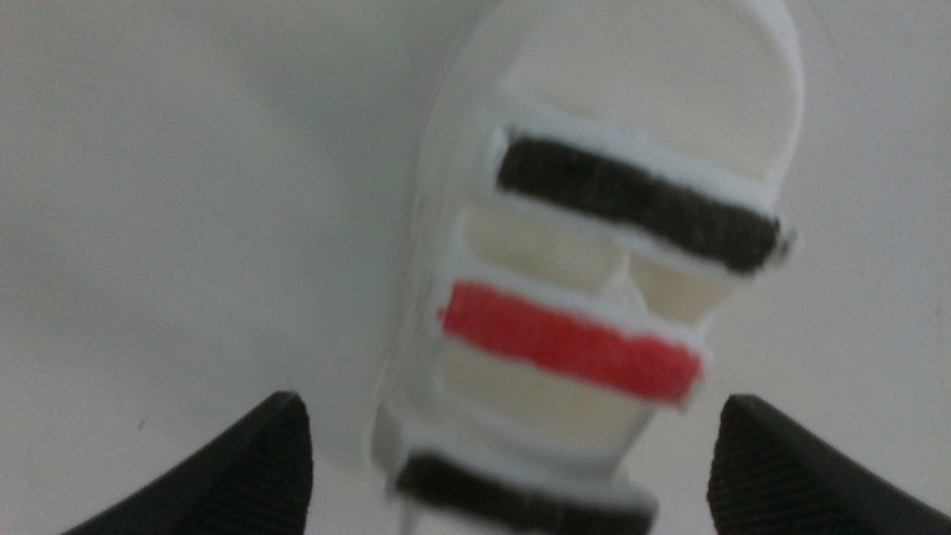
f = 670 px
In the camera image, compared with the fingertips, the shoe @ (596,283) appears higher.
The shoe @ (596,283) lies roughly 3.4 centimeters from the fingertips.
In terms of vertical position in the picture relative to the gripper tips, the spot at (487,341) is further up.
